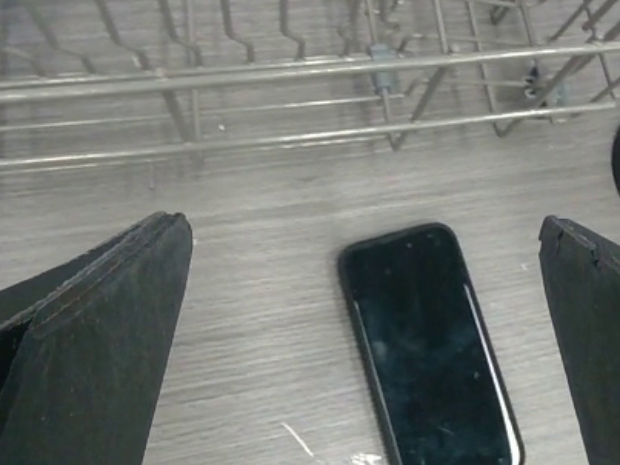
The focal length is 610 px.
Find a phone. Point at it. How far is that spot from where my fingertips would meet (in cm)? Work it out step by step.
Where the fingertips would meet: at (364, 228), depth ≈ 14.9 cm
Phone: at (450, 431), depth ≈ 33.5 cm
Ahead = object depth − fingertip depth = 33.5 − 14.9 = 18.6 cm
Right of the fingertips ≈ 4.3 cm
Down from the fingertips ≈ 13.6 cm
Distance = √(ahead² + right² + down²) = √(18.6² + 4.3² + 13.6²) = 23.4 cm
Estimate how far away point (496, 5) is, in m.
0.431
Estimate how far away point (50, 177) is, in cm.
34.7
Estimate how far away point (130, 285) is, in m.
0.111
